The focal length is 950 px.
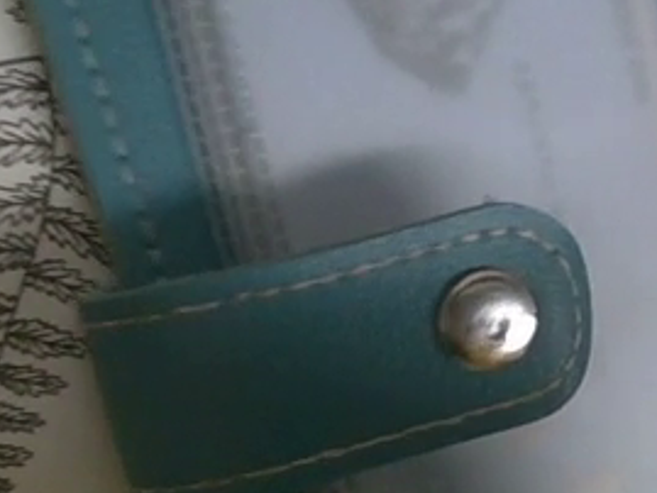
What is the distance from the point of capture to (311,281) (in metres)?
0.09

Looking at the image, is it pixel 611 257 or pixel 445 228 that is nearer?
pixel 445 228

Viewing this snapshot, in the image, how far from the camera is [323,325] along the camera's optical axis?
0.279 feet

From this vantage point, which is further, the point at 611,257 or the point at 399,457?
the point at 611,257

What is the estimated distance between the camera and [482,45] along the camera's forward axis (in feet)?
0.35

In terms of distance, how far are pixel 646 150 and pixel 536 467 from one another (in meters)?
0.04

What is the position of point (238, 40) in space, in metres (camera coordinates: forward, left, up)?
(0.099, 0.009, 0.020)

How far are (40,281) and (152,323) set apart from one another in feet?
0.07

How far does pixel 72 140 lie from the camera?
0.10 meters

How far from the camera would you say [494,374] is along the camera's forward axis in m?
0.09

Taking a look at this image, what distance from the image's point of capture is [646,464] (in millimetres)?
112

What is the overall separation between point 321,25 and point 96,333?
0.04 m

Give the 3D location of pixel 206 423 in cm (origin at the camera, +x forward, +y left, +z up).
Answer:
(8.6, 1.0, -1.6)

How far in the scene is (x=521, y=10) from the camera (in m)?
0.11

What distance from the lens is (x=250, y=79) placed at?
9.9cm

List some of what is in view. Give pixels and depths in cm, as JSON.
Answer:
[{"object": "card holder", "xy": [338, 84], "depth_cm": 10.2}, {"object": "teal strap", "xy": [289, 377], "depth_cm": 8.6}, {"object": "metal snap", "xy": [484, 318], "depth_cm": 8.7}]
